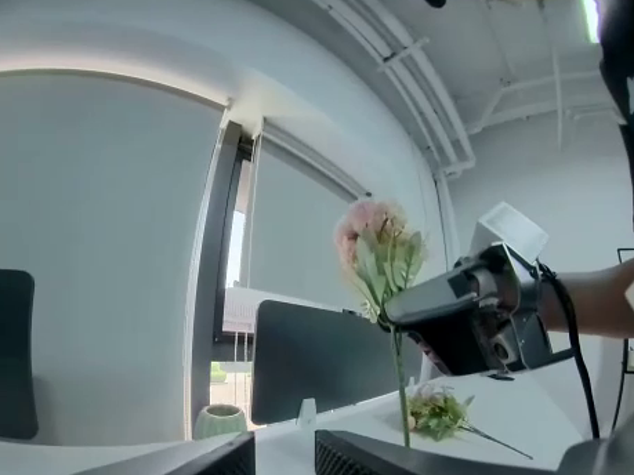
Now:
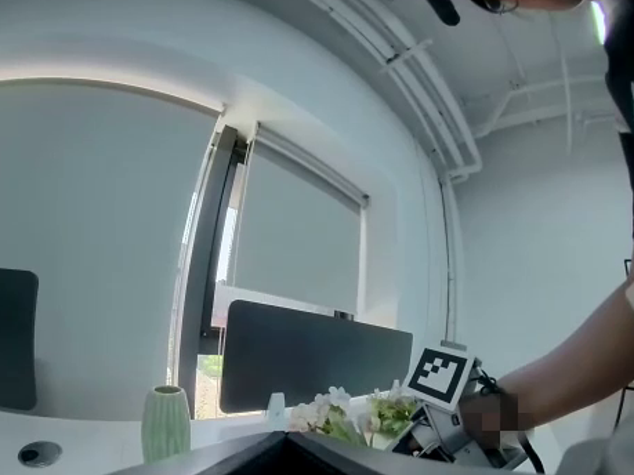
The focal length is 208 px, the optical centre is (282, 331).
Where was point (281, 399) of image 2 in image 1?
[312, 405]
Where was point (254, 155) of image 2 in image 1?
[262, 151]
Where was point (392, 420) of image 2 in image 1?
[428, 417]
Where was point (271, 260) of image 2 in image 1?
[282, 260]
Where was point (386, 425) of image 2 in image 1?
[421, 424]
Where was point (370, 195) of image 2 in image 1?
[372, 192]
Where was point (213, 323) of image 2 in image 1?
[225, 328]
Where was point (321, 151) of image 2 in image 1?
[325, 149]
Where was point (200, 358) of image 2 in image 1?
[213, 365]
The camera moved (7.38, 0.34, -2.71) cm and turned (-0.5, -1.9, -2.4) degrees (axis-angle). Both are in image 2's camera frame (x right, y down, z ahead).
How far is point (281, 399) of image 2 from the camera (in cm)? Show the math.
Match in image 1: (312, 405)
Lens distortion: small
Without the rotation = (312, 405) rotated by (0.5, 1.9, 2.4) degrees = (316, 405)
Disparity in x = 316 − 281 = 35 px
Pixels from centre = 316 − 282 = 34 px
Depth = (focal length × move right − pixels from centre × move ahead) ÷ disparity = (208 × 7.38 − 34 × (-2.71)) ÷ 35 = (1535.04 − (-92.14)) ÷ 35 = 1627.18 ÷ 35 = 46.5 cm
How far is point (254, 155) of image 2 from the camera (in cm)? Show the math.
Match in image 1: (262, 151)
Lens distortion: too large to triangulate
Depth ≈ 64.8 cm
